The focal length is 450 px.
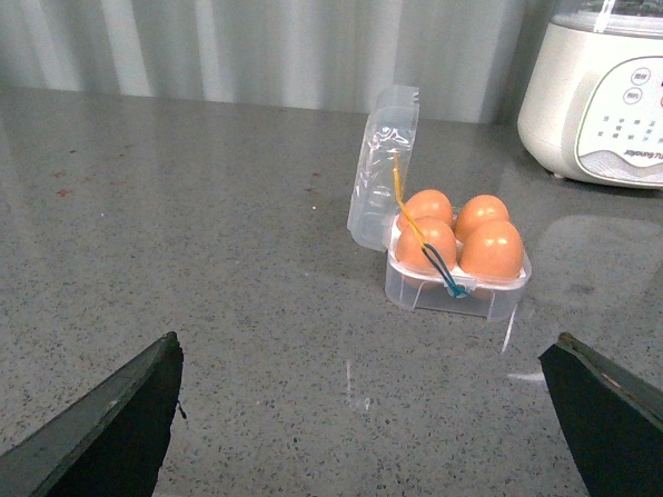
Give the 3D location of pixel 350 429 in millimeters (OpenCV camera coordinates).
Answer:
(10, 96, 233)

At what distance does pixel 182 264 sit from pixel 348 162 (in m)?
0.281

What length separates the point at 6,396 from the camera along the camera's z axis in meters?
0.238

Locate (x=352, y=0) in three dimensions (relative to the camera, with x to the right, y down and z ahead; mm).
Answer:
(31, -380, 684)

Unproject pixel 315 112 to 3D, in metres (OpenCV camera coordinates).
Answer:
(-0.028, -0.231, 0.759)

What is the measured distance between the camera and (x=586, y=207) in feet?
1.603

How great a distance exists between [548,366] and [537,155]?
525 millimetres

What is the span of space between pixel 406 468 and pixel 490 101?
2.204 ft

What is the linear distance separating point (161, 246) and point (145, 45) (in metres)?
0.533

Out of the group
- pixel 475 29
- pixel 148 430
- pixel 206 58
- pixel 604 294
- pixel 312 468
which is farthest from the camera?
pixel 206 58

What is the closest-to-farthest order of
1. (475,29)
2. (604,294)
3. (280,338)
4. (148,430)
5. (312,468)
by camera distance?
(148,430), (312,468), (280,338), (604,294), (475,29)

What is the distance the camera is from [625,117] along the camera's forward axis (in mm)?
470

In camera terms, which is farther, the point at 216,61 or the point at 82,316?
the point at 216,61

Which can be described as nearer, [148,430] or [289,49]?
[148,430]

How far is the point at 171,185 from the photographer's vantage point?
1.575 ft

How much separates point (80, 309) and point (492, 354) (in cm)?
27.8

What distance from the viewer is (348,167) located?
550 millimetres

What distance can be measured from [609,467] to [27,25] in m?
0.976

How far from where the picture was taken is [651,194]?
20.72 inches

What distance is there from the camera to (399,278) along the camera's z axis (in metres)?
0.309

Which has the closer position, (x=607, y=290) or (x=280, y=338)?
(x=280, y=338)

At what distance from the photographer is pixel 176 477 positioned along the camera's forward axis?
206 mm

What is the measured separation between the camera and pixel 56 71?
0.786 m
